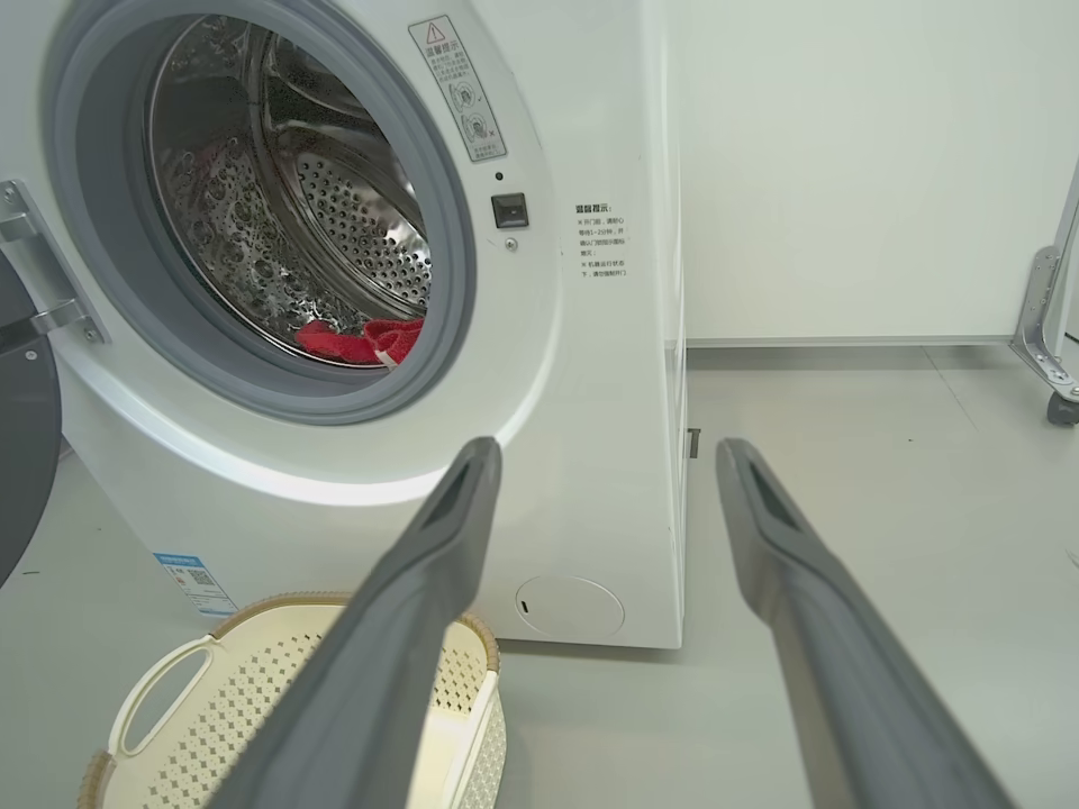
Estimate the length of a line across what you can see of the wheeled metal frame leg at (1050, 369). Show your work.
True size: about 23.5 cm
Edges: (1030, 274), (1062, 423)
Size in pixels = sqrt((1062 - 1030)^2 + (423 - 274)^2) = 152 px
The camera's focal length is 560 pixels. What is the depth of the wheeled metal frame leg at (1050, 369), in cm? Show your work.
Distance = focal length * true size / size in pixels = 560 * 23.5 / 152 = 86.6 cm
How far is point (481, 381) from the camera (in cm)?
41.4
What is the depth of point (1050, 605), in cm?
56.5
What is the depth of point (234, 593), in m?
0.585
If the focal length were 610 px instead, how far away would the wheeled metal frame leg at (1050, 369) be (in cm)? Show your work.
Distance = focal length * true size / size in pixels = 610 * 23.5 / 152 = 94.3 cm
